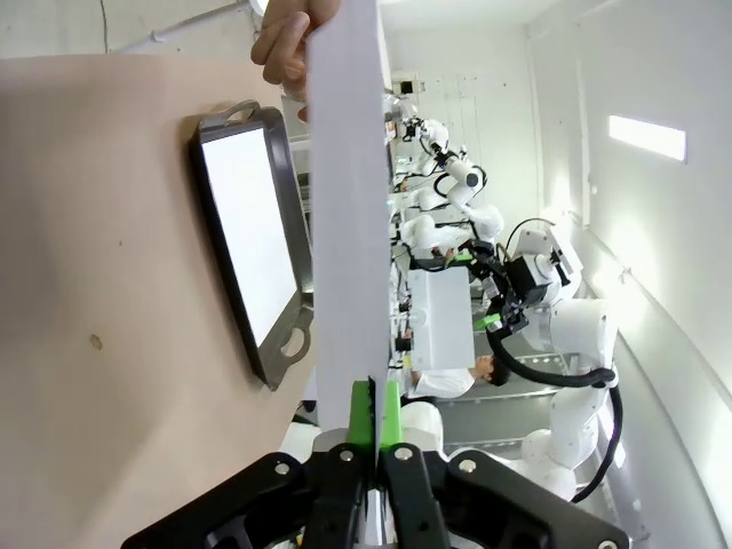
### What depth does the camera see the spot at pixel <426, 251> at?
7.6 ft.

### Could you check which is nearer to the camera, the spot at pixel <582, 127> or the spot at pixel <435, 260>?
The spot at pixel <435, 260>.

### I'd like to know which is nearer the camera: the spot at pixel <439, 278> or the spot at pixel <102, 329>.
The spot at pixel <102, 329>.

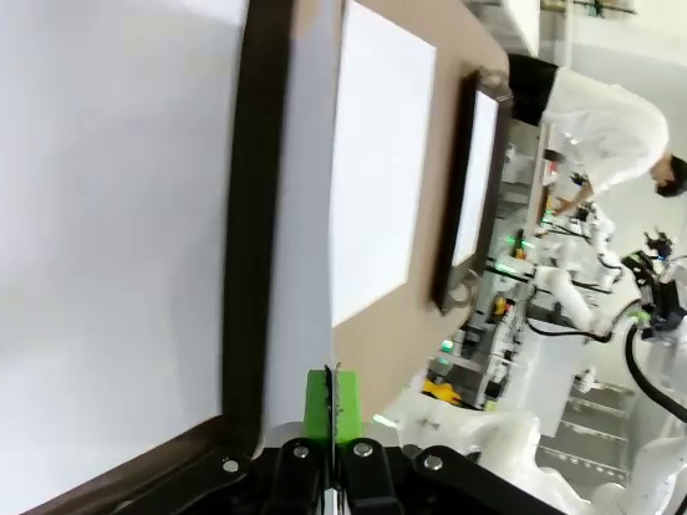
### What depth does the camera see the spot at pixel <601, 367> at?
15.0 ft.

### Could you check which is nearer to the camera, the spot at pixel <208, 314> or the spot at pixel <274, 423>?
The spot at pixel <208, 314>.

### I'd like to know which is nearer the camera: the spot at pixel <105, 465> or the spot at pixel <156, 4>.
The spot at pixel <156, 4>.

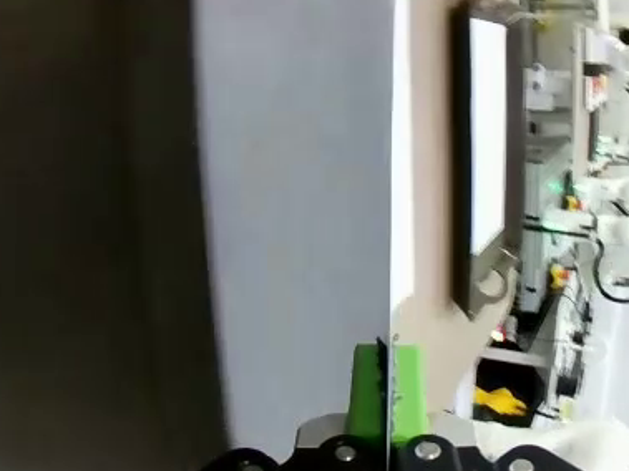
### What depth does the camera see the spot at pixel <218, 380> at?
1.0 ft.

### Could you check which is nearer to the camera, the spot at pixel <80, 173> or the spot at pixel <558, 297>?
The spot at pixel <80, 173>.

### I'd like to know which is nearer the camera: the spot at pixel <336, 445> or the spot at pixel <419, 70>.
The spot at pixel <336, 445>.

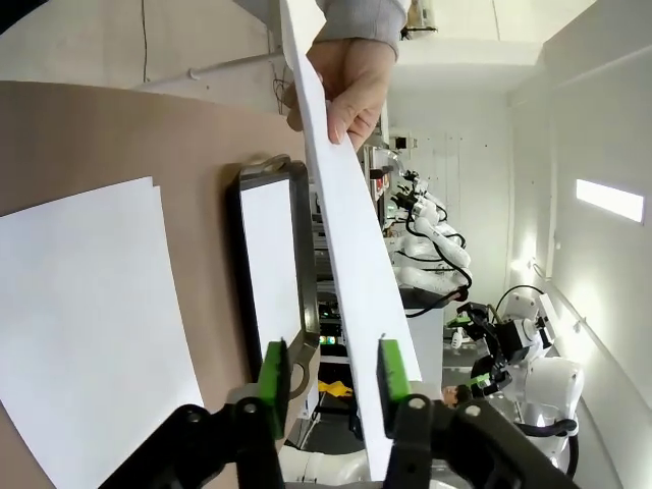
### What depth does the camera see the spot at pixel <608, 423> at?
6.6 ft.

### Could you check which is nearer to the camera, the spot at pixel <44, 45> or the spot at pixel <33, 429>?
The spot at pixel <33, 429>.

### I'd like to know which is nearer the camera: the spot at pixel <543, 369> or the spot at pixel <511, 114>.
The spot at pixel <543, 369>.

